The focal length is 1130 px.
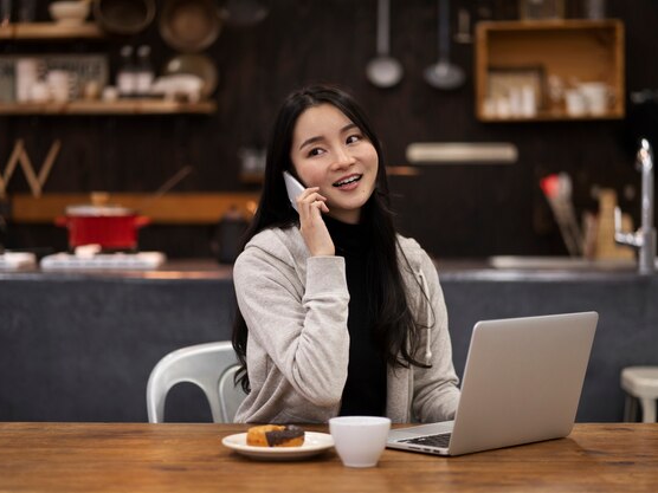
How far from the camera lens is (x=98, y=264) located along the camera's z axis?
160 inches

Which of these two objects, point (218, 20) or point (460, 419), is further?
point (218, 20)

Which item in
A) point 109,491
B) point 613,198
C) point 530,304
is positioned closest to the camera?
point 109,491

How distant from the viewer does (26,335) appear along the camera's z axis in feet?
12.1

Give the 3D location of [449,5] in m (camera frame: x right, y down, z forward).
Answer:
(0.58, -1.17, 5.47)

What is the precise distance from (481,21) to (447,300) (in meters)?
2.25

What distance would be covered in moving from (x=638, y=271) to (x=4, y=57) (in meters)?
3.45

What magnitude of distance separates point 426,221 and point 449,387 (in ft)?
11.0

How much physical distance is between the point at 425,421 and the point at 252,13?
353 cm

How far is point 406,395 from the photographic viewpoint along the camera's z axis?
2141 millimetres

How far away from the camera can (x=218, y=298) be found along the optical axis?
3.66m

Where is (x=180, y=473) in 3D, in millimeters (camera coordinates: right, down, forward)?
(-200, 306, 1522)

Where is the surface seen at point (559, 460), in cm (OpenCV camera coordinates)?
(33, 31, 163)

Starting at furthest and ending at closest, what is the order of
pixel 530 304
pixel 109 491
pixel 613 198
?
1. pixel 613 198
2. pixel 530 304
3. pixel 109 491

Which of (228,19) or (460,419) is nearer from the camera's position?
(460,419)

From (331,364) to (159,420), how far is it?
1.61 ft

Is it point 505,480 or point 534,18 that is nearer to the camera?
point 505,480

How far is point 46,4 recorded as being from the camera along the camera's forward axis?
5642mm

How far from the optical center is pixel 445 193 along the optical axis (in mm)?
5525

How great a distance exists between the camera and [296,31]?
5.55 metres

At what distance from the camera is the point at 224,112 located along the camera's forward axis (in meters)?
5.59

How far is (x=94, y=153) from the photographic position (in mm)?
5682

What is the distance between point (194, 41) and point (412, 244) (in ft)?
11.1
